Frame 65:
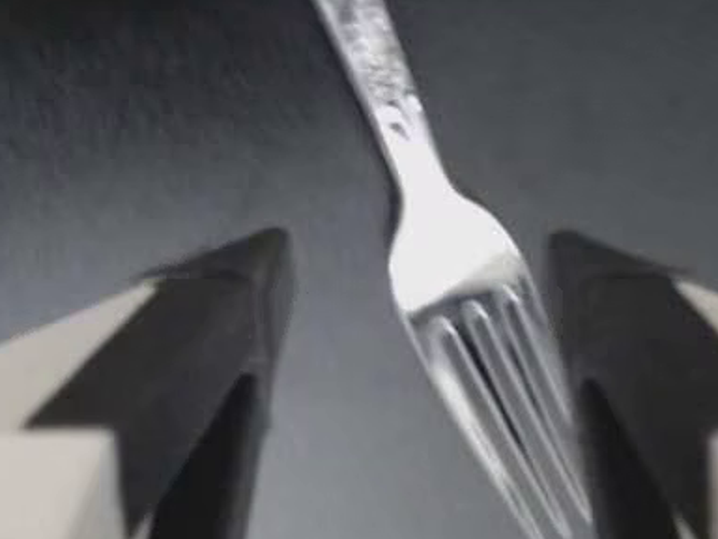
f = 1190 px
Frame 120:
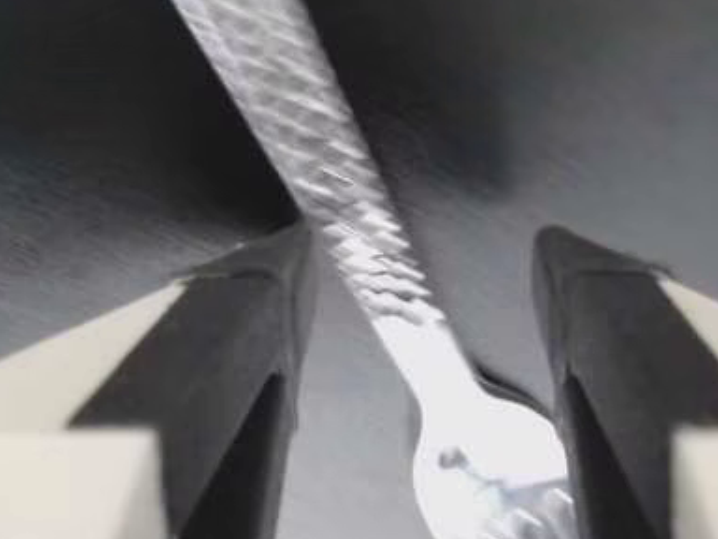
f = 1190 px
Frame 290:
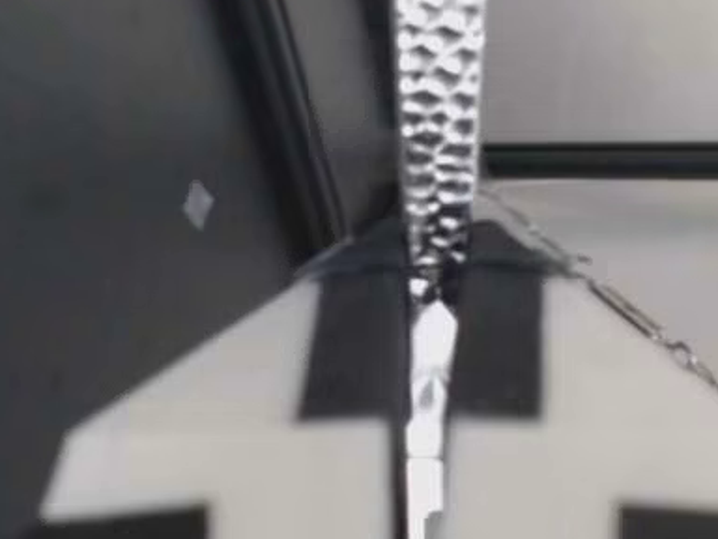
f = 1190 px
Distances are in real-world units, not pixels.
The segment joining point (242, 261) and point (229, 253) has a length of 1.5 centimeters.
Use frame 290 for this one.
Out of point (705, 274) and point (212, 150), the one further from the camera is point (705, 274).
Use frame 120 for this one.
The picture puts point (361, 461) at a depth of 18.7 centimeters.
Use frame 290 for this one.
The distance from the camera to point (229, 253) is 62.1 centimeters.
